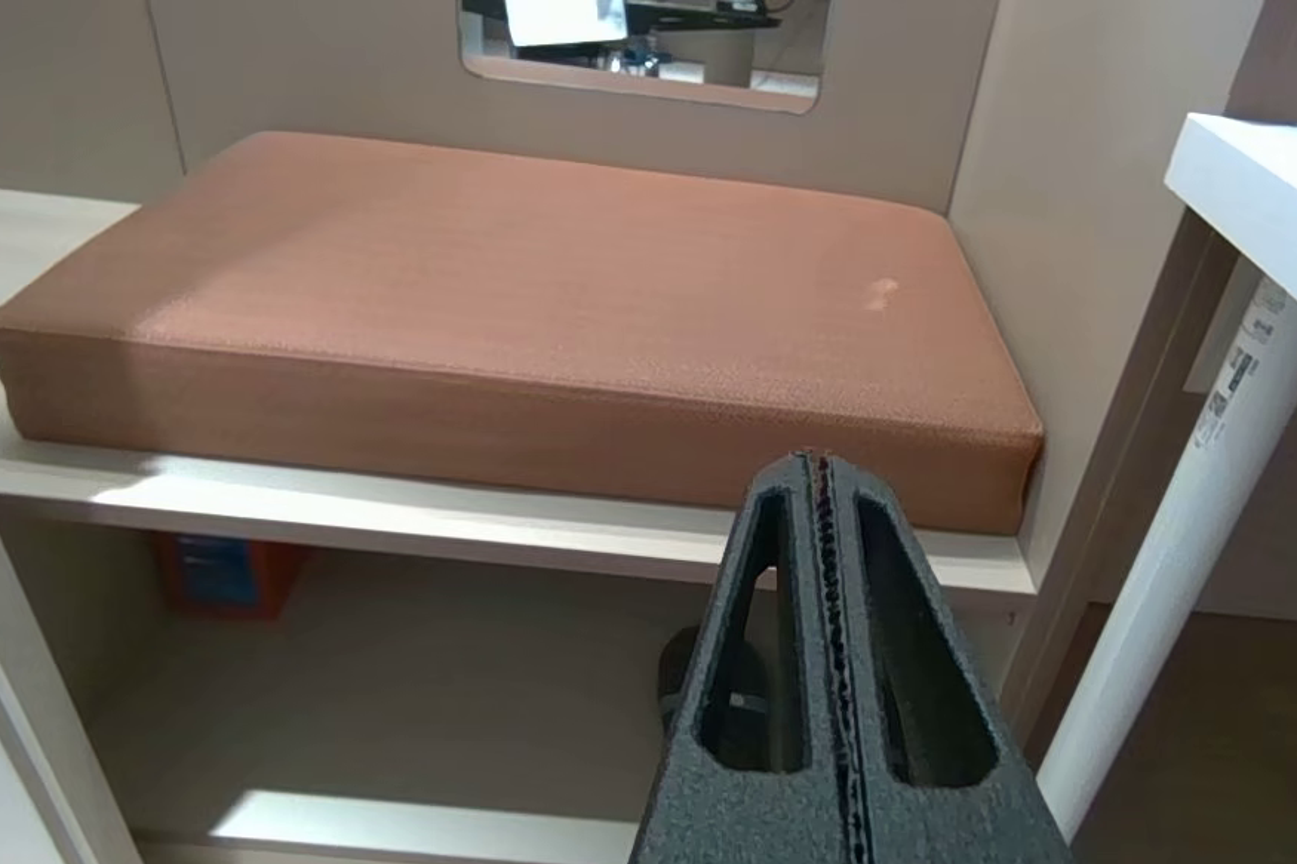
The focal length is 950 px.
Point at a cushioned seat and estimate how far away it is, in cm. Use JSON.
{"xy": [510, 295], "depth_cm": 65.8}
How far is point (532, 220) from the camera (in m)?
0.766
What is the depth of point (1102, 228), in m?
0.550
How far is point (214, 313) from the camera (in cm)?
59.0
